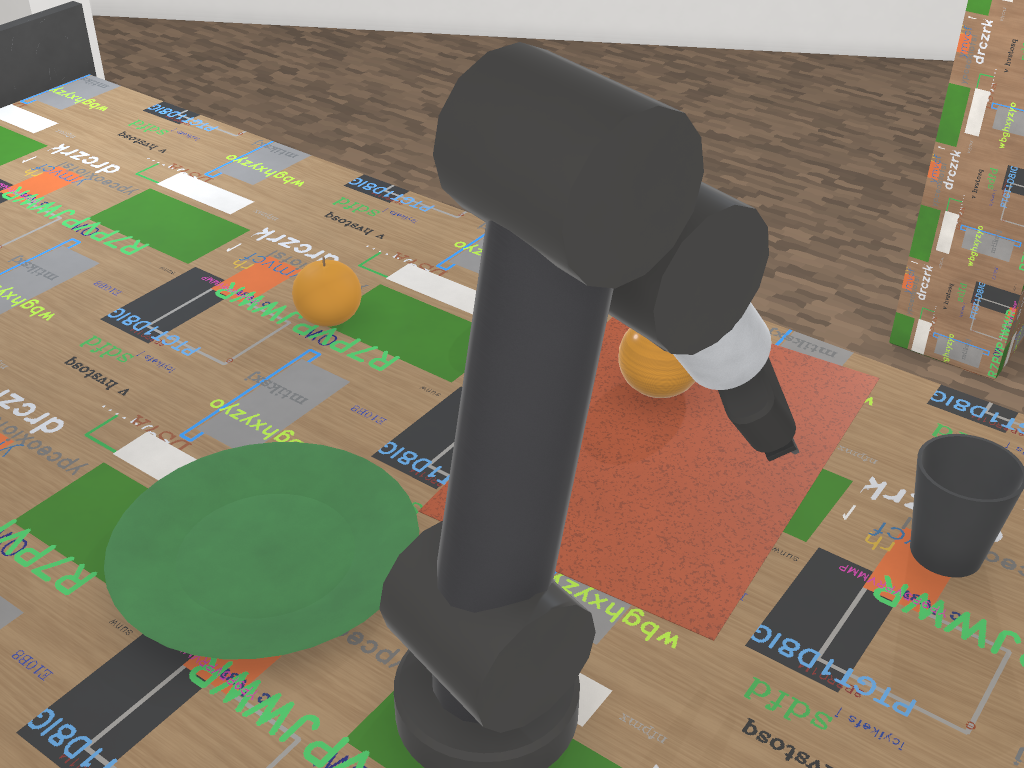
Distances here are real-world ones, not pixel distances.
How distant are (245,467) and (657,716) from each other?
0.42 m

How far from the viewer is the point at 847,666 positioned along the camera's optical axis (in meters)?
0.91

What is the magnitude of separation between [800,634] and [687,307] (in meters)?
0.34

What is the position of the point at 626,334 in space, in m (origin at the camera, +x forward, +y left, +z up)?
(1.158, -0.108, 0.047)

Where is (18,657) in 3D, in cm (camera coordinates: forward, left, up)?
(91.2, 36.8, -20.4)

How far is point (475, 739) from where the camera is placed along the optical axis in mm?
814

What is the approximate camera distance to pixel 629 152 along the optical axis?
604mm

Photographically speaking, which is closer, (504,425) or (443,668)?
(504,425)

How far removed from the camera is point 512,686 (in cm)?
77.5

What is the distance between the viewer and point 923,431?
1137 mm

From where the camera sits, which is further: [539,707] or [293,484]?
[293,484]

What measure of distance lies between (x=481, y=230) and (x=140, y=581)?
0.64m

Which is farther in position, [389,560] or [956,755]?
[389,560]

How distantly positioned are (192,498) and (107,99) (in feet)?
2.96

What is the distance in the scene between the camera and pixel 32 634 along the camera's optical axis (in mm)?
931

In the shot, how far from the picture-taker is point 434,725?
82.3 cm

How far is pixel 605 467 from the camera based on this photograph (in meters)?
1.09
